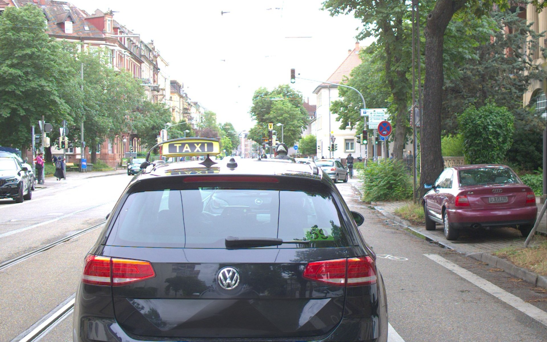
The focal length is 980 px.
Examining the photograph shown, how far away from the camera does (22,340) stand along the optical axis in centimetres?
808

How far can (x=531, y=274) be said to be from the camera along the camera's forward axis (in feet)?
41.3

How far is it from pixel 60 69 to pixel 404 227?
59133 mm

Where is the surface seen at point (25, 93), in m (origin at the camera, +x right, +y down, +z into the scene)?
(-19.03, -5.67, 75.50)

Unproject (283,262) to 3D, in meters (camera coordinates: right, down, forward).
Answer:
(0.06, 0.48, 4.96)

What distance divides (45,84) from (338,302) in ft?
236

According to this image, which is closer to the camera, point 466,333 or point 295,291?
point 295,291

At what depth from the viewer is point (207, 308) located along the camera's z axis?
191 inches

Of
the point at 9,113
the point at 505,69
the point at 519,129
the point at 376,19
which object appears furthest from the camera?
the point at 9,113

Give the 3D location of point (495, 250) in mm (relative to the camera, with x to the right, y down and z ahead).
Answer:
(3828, 1405, 16740)

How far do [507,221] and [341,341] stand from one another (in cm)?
1351

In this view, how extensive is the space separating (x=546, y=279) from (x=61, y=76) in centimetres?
6775

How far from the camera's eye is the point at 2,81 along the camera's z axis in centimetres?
7552

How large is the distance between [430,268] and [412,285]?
2.21m

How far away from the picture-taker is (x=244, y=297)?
15.8 ft

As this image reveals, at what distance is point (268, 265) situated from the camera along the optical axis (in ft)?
16.2

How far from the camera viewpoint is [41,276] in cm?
1227

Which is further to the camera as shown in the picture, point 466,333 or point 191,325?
point 466,333

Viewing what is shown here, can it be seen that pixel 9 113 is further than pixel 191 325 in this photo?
Yes

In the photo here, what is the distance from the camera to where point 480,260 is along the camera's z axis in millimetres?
15445

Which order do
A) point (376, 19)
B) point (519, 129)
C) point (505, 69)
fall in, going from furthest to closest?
point (505, 69), point (519, 129), point (376, 19)

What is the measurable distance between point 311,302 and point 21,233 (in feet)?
49.7

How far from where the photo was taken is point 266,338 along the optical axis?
4847 mm
